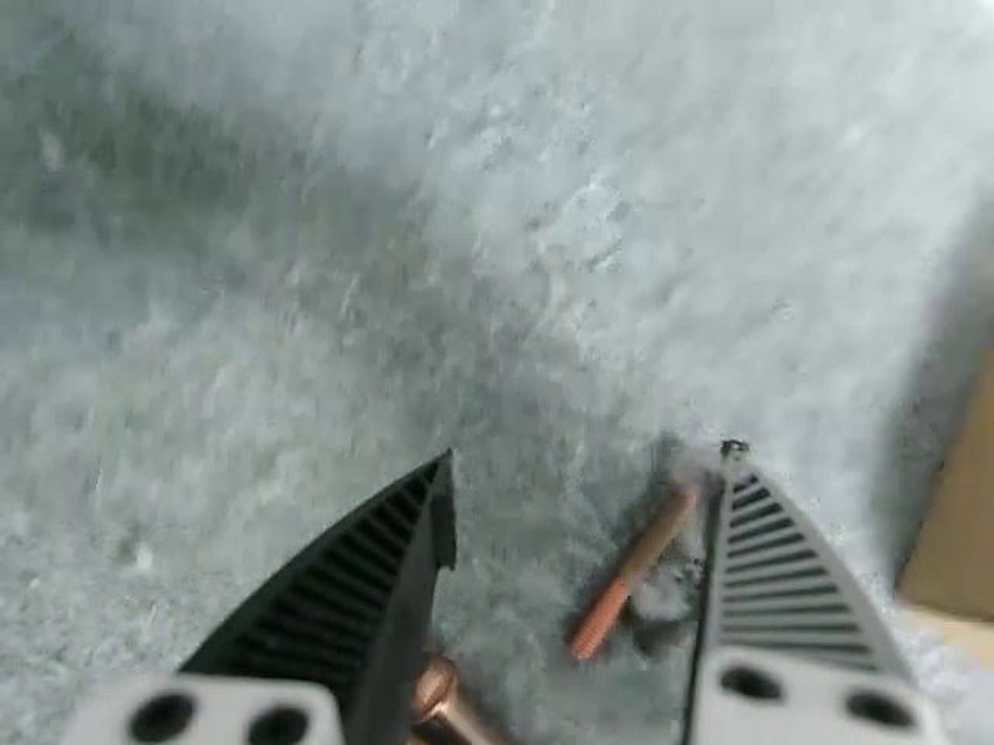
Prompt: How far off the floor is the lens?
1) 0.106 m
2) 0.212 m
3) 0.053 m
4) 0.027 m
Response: 2

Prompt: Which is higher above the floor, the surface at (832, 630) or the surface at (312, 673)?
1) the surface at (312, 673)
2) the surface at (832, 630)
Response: 2

